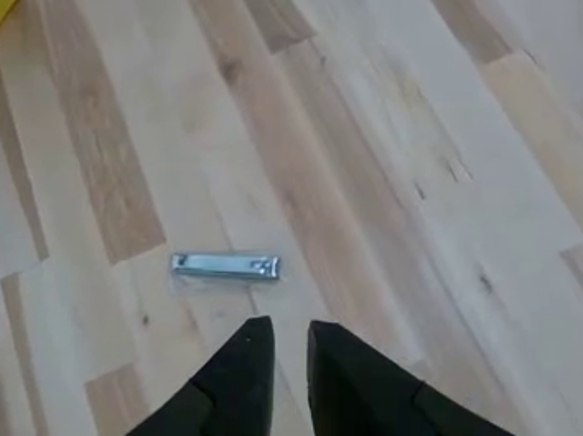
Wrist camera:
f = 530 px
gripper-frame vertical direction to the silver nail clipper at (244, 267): Down.
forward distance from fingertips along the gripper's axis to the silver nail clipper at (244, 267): 24.5 cm.
